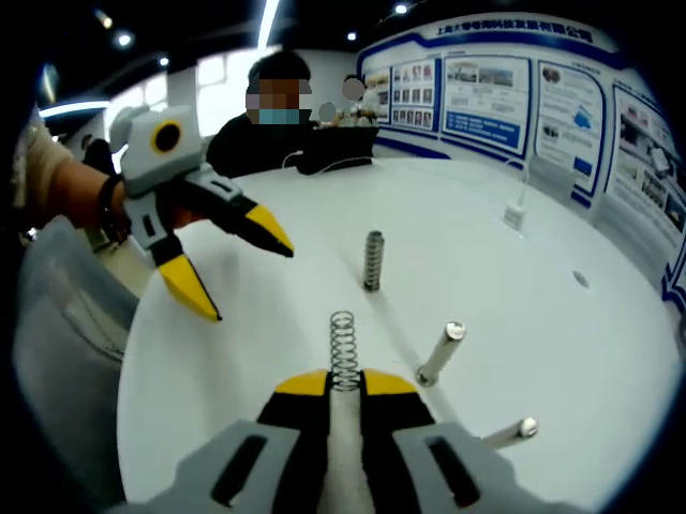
1. What's the distance to pixel column 467, row 236 from the camera position?
approx. 11.5 inches
2. Does pixel column 248, row 323 appear deeper in the image than pixel column 392, row 172? Return a boolean.
false
3. Estimate the camera's range to pixel column 296, row 268.
approx. 9.2 inches
4. Work out how far pixel column 296, row 268 is from pixel column 392, row 172.
approx. 17.4 inches
5. Estimate the distance that separates pixel column 179, row 116 and pixel column 184, row 288.
approx. 5.3 inches
6. Pixel column 398, row 196 is further than pixel column 184, row 288 by how much?
approx. 11.8 inches
7. Where along the depth axis is pixel column 179, row 116, counting from the camera?
approx. 4.3 inches
